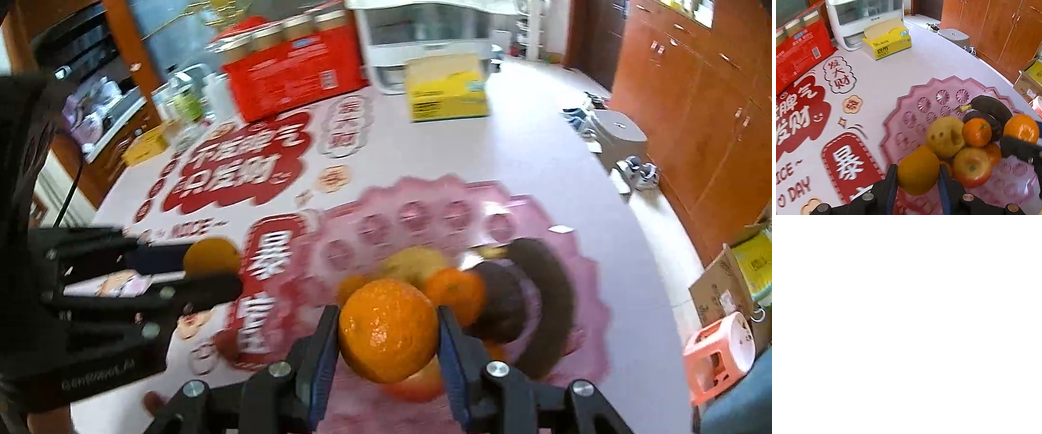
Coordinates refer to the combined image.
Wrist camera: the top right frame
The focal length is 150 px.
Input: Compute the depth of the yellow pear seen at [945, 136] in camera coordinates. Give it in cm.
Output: 21.8 cm.
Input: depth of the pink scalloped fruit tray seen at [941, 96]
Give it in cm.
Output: 29.1 cm.
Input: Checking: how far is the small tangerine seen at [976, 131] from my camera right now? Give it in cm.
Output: 19.7 cm.
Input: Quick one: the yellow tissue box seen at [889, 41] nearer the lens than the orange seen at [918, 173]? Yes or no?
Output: No.
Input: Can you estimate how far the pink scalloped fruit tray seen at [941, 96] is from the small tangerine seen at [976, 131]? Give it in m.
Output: 0.113 m.
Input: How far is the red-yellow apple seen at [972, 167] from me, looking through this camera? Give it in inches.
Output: 7.6 in.
